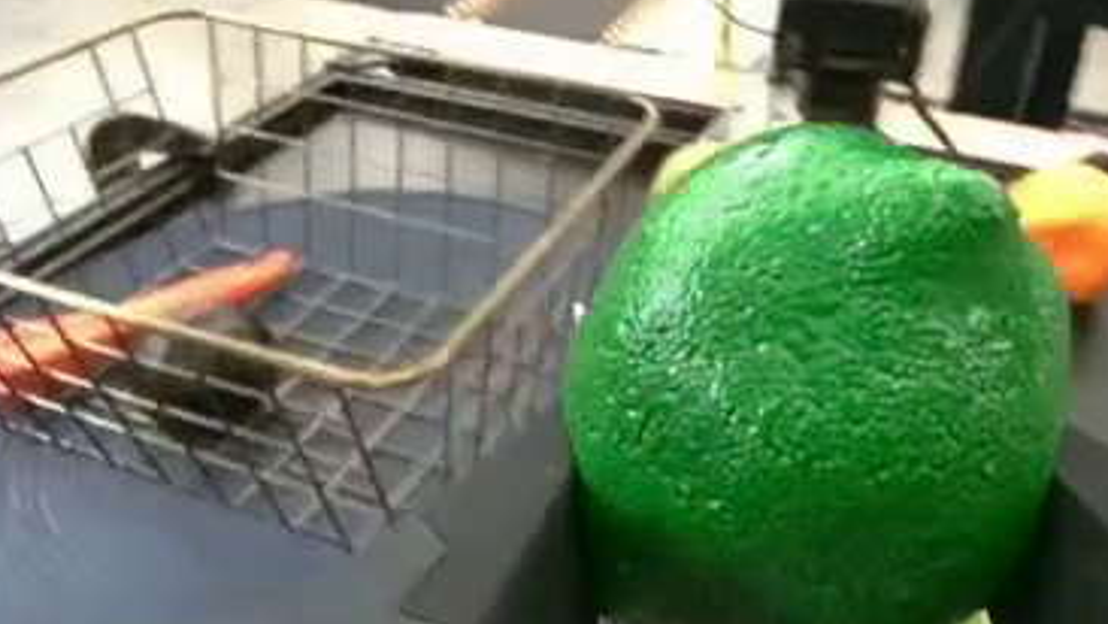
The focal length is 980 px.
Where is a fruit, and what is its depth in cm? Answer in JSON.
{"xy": [815, 392], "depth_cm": 7.7}
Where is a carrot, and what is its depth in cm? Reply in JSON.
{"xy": [34, 355], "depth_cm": 41.8}
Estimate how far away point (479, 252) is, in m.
0.555
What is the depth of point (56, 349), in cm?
42.8
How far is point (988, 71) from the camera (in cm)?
97.6
